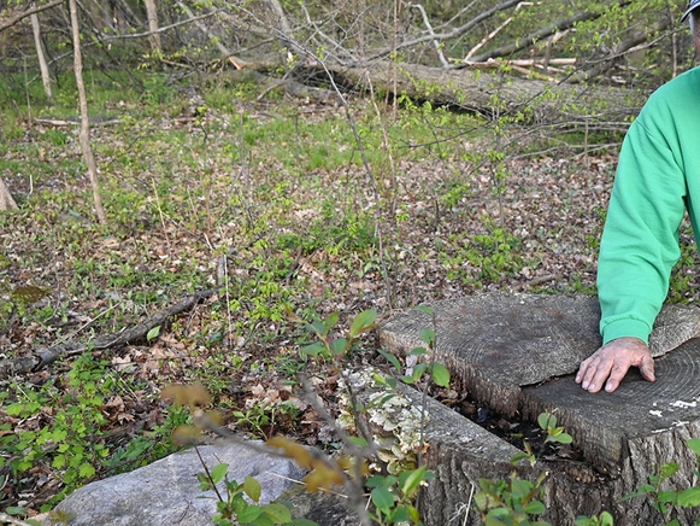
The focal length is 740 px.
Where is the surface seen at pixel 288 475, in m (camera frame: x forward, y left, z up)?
(2.83, 0.22, -0.79)

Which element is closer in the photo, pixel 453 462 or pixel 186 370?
pixel 453 462

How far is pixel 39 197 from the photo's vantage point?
7.98 meters

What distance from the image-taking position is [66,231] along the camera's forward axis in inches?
272

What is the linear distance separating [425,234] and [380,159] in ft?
7.29

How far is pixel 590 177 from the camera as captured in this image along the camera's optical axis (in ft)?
23.9

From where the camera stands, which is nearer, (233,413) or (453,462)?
(453,462)

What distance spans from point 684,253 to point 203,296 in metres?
3.33

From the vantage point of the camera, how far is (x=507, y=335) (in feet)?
8.35

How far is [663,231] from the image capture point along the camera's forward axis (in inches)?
98.7

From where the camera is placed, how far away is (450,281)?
517 cm

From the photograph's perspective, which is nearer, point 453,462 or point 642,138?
point 453,462

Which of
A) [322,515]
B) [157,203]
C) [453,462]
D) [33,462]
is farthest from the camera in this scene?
[157,203]

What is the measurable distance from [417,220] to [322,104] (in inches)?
223

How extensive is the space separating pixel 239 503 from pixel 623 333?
124 centimetres

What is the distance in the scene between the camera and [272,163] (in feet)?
27.9

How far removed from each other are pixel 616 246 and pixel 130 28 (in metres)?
12.8

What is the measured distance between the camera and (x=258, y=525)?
177 centimetres

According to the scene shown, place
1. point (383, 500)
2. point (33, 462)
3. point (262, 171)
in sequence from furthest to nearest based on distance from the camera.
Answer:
point (262, 171) → point (33, 462) → point (383, 500)

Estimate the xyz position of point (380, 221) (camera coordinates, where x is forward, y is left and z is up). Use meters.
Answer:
(6.13, -0.27, 0.34)

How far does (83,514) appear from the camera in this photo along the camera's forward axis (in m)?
2.80

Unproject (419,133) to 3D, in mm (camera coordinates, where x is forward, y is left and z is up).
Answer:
(8753, -848, 1531)

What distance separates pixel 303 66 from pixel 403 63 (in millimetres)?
3600
